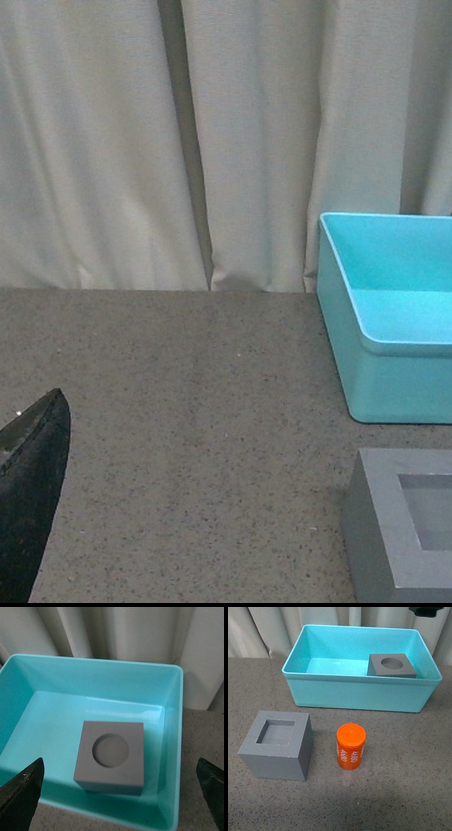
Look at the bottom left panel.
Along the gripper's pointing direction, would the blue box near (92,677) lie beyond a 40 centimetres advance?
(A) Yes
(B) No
(B) No
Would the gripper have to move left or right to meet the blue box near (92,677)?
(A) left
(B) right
(A) left
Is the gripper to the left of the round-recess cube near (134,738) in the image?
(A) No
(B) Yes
(B) Yes
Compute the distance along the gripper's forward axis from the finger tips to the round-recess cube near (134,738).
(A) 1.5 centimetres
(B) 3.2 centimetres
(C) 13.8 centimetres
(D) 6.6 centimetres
(C) 13.8 centimetres
